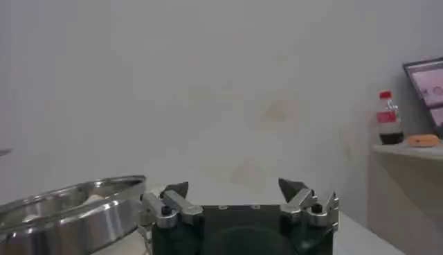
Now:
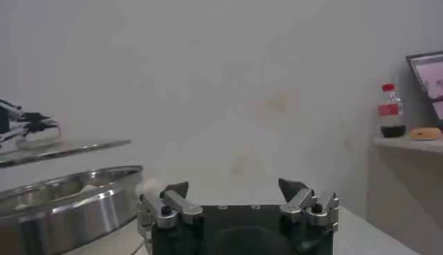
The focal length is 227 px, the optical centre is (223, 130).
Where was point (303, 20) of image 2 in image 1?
[301, 31]
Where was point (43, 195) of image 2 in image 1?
[51, 205]
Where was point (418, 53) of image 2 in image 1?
[415, 60]
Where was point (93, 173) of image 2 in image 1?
[98, 183]
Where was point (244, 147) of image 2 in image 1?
[245, 156]
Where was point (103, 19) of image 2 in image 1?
[107, 33]
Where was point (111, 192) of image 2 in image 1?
[116, 202]
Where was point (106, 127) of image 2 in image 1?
[109, 137]
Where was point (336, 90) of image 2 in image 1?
[334, 98]
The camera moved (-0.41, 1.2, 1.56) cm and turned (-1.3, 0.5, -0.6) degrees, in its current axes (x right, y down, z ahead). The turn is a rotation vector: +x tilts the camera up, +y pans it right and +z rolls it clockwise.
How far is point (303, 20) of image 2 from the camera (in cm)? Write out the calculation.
Match in image 1: (301, 31)
Lens distortion: small
Corrected for the turn = (301, 31) rotated by (1.3, -0.5, 0.6) degrees = (301, 26)
Shift in y = 26 − 20 = 6 px, too small to triangulate
Estimated depth ≈ 72.5 cm
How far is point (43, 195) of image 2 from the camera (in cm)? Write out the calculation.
Match in image 1: (51, 205)
Lens distortion: small
Corrected for the turn = (51, 205) rotated by (1.3, -0.5, 0.6) degrees = (48, 198)
Shift in x = 48 − 43 = 5 px, too small to triangulate
Estimated depth ≈ 49.9 cm
